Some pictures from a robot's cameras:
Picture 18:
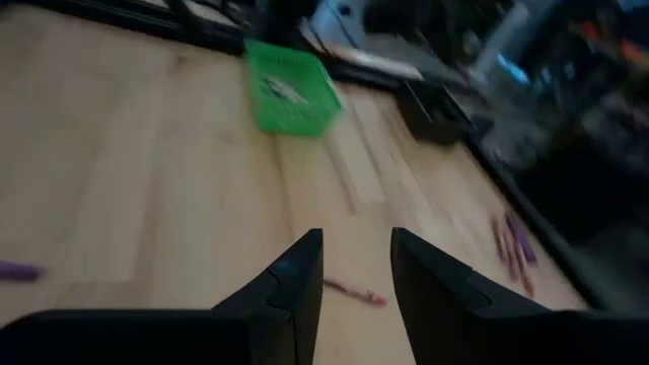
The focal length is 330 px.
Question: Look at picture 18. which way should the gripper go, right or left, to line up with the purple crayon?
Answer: left

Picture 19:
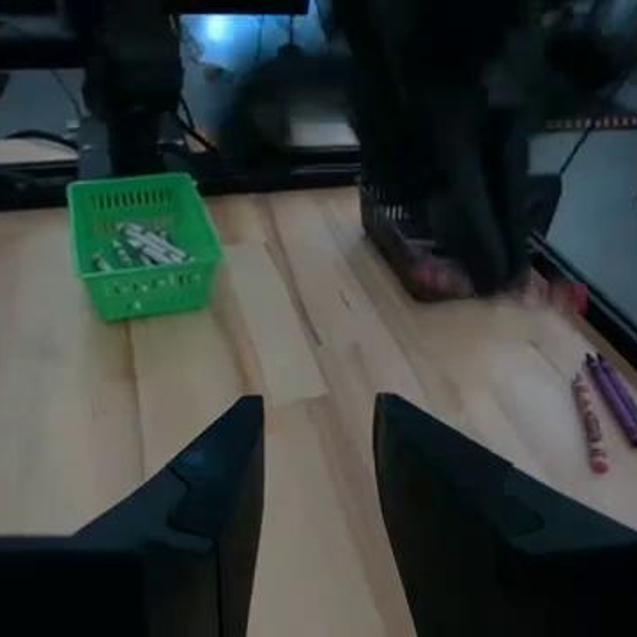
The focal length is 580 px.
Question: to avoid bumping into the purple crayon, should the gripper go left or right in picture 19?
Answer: left

